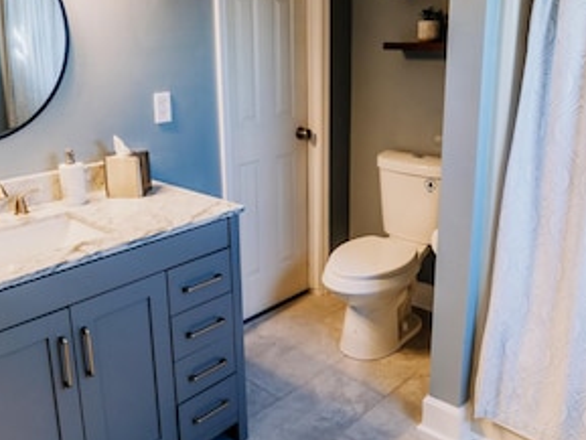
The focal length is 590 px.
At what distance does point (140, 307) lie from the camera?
1667mm

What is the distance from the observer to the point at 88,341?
156cm

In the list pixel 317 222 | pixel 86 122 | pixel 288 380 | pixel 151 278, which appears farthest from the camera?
pixel 317 222

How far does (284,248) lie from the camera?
120 inches

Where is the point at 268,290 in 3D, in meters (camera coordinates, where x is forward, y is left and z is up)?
(3.02, 0.13, -0.35)

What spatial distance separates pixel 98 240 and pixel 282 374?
3.99ft

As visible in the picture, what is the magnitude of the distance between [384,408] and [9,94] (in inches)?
68.1

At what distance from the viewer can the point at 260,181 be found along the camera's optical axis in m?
2.81

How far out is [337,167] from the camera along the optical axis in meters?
3.10

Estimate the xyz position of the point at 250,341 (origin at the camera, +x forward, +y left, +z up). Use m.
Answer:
(2.78, 0.20, -0.56)

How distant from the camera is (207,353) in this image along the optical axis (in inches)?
75.1

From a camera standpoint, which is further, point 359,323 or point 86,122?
point 359,323

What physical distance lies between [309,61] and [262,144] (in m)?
0.49

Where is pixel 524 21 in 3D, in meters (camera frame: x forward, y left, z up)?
(1.72, -0.69, 0.60)

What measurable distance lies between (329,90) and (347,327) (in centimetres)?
115

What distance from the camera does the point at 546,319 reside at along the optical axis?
1838mm

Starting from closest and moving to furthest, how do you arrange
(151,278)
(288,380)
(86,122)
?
(151,278)
(86,122)
(288,380)

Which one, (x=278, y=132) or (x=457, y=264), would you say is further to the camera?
(x=278, y=132)

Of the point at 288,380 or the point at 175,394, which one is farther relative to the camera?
the point at 288,380

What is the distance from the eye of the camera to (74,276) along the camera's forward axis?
4.88 ft

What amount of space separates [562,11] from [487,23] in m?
0.20

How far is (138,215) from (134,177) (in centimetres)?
25

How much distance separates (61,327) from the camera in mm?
1494
